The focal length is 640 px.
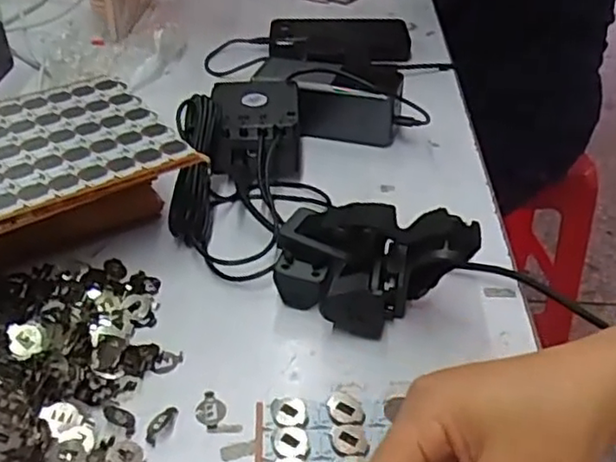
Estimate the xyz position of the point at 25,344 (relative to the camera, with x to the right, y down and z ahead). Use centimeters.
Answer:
(-15.8, 6.4, 36.1)

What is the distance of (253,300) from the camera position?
420mm

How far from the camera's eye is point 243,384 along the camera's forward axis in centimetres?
36.6

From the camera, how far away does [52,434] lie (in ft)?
1.063

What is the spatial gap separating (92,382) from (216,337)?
76 millimetres

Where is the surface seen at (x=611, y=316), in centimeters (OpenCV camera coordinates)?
(68.1, 19.1, 144.8)

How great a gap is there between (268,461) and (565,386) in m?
0.149

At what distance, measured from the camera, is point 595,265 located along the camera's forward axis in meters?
1.539

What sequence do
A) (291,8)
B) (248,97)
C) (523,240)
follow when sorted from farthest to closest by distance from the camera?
(523,240) > (291,8) > (248,97)

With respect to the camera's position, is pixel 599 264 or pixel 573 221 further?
pixel 599 264

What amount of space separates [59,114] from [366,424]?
1.013 ft

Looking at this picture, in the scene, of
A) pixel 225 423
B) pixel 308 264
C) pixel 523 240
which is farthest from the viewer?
pixel 523 240

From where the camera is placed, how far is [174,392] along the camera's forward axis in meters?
0.363

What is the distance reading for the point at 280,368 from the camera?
376 millimetres

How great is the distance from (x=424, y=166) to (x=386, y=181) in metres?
0.042

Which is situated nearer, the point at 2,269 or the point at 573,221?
the point at 2,269

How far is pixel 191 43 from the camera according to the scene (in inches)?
29.35

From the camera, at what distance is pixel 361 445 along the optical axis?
12.99 inches

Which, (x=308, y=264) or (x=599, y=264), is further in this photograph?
(x=599, y=264)

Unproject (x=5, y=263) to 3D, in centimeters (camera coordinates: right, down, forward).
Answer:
(-20.6, 2.2, 43.8)

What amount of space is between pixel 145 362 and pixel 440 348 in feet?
0.572

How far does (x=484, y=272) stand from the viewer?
428 mm

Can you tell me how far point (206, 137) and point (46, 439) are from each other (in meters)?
0.246
